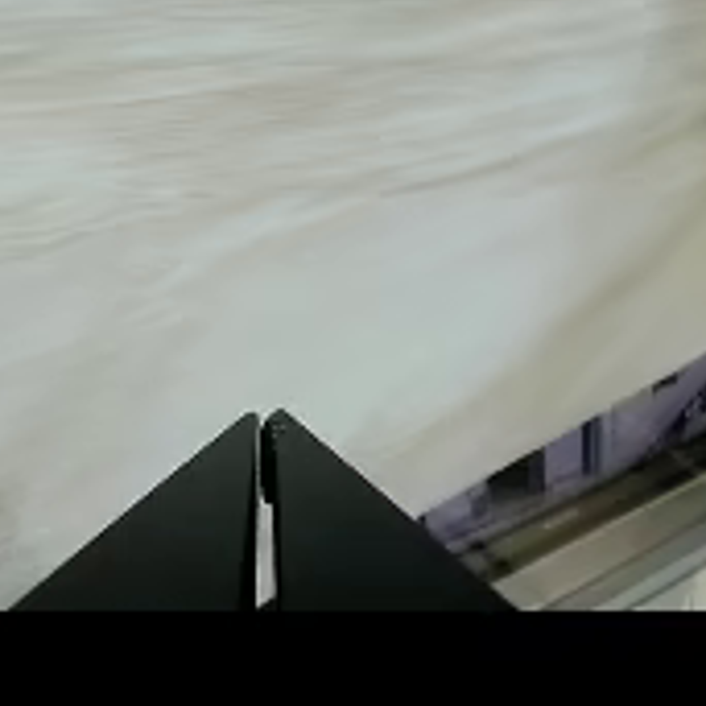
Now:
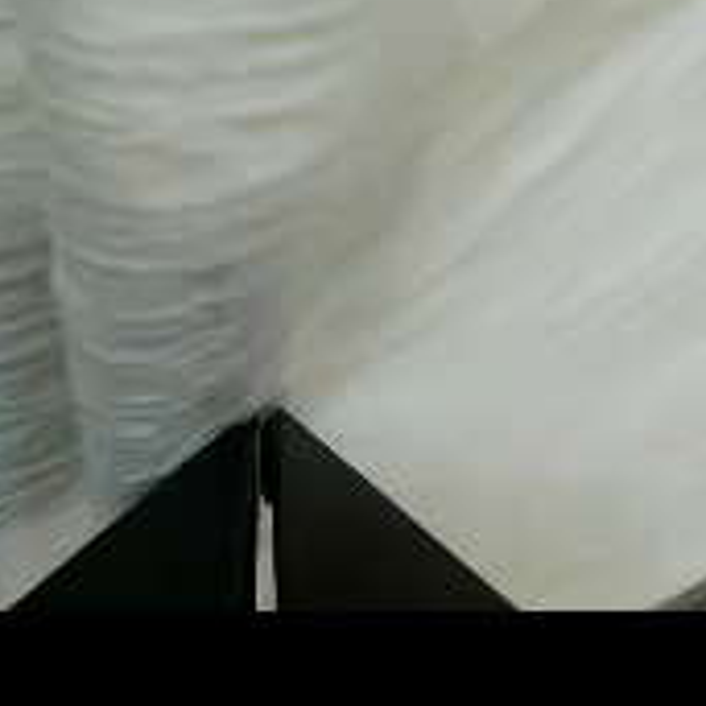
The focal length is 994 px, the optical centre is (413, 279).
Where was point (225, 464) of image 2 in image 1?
on the gripper
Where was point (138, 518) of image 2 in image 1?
on the gripper
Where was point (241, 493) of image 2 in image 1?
on the gripper
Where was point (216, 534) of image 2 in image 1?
on the gripper
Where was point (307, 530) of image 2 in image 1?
on the gripper
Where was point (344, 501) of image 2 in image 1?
on the gripper
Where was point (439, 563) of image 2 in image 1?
on the gripper
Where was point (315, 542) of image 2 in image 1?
on the gripper
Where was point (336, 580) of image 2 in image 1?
on the gripper
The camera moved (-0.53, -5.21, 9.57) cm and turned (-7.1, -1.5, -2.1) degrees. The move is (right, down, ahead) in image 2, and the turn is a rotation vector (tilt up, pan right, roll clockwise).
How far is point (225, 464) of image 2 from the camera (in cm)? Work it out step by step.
Match in image 1: it moves with the camera, so can't triangulate
Estimated depth ≈ 13.7 cm
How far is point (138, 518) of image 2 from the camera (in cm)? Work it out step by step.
Match in image 1: it moves with the camera, so can't triangulate
Estimated depth ≈ 11.8 cm
